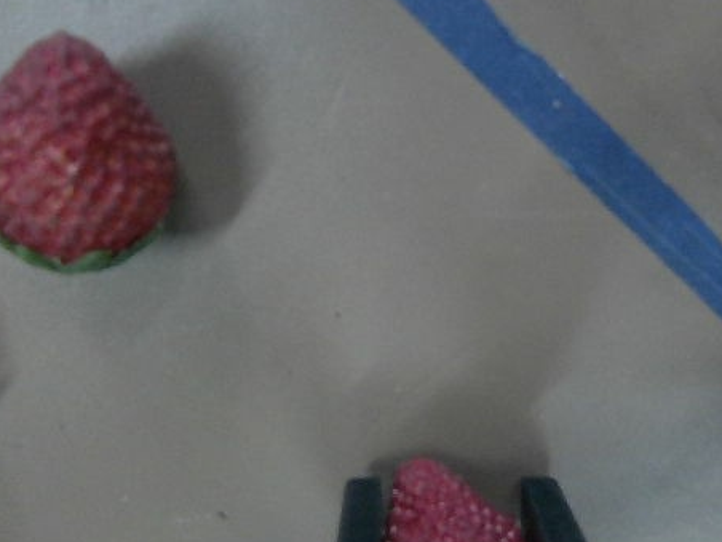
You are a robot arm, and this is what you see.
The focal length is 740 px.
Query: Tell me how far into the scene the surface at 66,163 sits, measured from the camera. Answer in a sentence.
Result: The range from the camera to the surface at 66,163 is 10.7 centimetres.
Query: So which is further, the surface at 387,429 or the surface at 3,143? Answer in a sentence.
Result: Measured from the camera, the farther of the surface at 387,429 and the surface at 3,143 is the surface at 387,429.
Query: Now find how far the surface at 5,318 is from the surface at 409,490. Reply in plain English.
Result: Straight-line distance, the surface at 409,490 to the surface at 5,318: 8.7 centimetres.
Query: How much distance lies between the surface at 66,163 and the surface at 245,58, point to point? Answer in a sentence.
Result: The surface at 66,163 and the surface at 245,58 are 3.6 centimetres apart.
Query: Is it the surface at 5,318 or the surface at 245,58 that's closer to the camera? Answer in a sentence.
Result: For the surface at 5,318 versus the surface at 245,58, closer to the camera is the surface at 245,58.
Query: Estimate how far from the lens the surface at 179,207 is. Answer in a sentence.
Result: The surface at 179,207 lies at roughly 13.8 centimetres from the camera.
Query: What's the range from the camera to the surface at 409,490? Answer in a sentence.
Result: The surface at 409,490 sits 14.2 centimetres from the camera.
